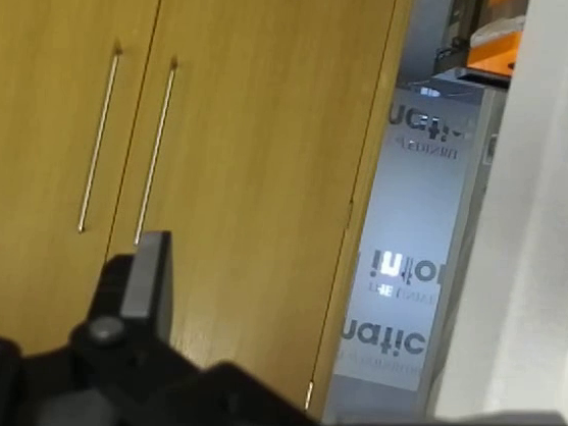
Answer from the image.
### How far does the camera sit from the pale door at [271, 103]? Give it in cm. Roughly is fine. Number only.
251

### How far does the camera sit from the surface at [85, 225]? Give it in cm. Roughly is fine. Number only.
247

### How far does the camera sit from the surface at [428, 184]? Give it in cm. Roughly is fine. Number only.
279

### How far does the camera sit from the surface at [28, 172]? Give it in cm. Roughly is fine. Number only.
243

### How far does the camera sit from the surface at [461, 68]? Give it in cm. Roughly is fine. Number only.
212

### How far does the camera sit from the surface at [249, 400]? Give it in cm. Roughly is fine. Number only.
10

